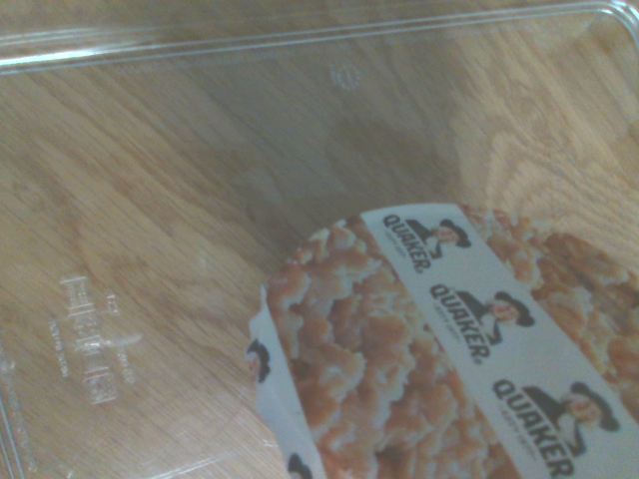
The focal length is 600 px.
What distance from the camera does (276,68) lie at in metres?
0.18

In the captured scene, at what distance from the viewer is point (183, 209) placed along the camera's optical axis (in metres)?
0.18

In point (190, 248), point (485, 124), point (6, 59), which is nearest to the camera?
point (6, 59)

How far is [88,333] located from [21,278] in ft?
0.08

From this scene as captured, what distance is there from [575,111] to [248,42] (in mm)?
120

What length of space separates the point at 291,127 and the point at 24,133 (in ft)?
0.24

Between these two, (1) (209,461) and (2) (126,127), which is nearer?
(2) (126,127)

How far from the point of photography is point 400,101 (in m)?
0.20

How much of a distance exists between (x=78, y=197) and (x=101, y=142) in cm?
1.7

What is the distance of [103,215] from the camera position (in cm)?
17.2

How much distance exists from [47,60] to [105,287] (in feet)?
0.21

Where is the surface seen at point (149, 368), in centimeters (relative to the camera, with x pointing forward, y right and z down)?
(18.4, -5.2, 4.1)

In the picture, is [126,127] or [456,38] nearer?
[126,127]

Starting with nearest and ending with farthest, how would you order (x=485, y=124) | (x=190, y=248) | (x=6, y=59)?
(x=6, y=59), (x=190, y=248), (x=485, y=124)

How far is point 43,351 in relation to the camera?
17.3 centimetres

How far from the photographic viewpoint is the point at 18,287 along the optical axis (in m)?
0.17

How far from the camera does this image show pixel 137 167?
0.17 m

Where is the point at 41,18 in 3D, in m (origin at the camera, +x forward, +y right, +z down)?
(0.159, -0.073, -0.056)

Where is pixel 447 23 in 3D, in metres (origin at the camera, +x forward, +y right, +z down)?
(0.195, 0.041, -0.068)

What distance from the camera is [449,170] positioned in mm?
205

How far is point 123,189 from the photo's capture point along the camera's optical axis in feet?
0.57

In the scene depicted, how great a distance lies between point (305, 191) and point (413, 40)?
0.193 feet

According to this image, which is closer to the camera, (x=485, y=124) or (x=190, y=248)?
(x=190, y=248)
